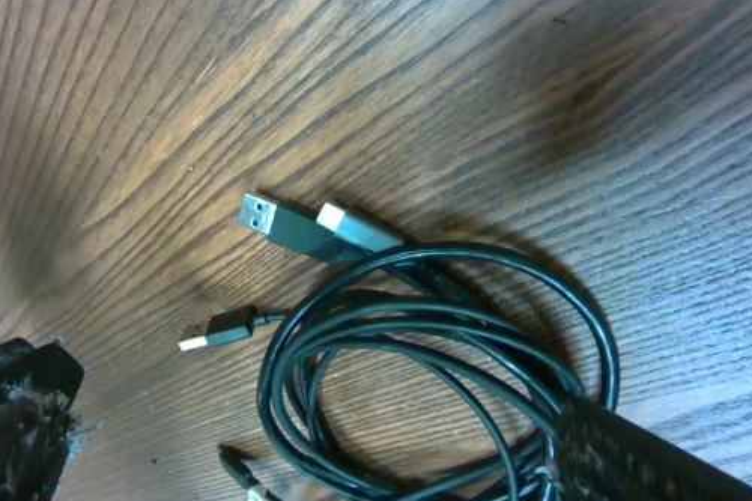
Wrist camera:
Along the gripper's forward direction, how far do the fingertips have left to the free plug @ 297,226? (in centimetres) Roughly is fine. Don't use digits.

Eight centimetres.

